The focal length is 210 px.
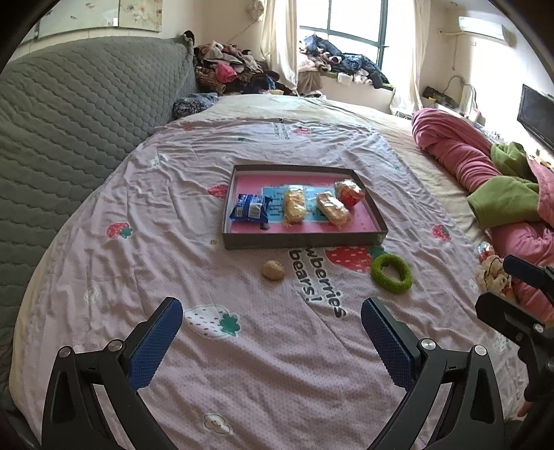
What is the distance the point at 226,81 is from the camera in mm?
1347

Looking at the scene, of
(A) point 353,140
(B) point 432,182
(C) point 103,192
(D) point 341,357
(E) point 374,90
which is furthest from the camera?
(E) point 374,90

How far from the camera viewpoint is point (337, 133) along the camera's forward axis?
773mm

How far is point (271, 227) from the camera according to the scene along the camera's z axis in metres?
0.400

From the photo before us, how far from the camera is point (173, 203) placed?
17.28 inches

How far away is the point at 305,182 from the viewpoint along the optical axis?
510 mm

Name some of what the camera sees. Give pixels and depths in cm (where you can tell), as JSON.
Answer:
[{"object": "pink blanket", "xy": [453, 145]}, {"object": "fuzzy green ring", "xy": [391, 274]}, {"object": "small tan ball", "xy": [273, 270], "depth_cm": 32.2}, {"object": "shallow tray", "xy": [305, 240], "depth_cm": 36.7}, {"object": "blue packet", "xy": [250, 207], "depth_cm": 39.5}, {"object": "sheet", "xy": [242, 374], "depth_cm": 21.9}]

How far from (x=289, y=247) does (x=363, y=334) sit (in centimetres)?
19.6

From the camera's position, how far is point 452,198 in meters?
0.540

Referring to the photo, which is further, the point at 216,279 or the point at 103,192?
the point at 103,192

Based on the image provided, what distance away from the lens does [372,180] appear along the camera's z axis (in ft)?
1.749

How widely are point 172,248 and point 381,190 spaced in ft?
1.678

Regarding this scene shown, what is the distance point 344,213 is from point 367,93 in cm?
288.7

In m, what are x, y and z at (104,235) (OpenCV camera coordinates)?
(-0.360, -0.004, 0.350)

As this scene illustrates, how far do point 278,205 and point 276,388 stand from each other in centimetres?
34.3

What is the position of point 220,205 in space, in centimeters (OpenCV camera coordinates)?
(-11.5, -6.7, 44.5)

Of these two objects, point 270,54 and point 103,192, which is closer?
point 103,192

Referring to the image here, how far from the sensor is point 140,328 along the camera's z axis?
7.5cm
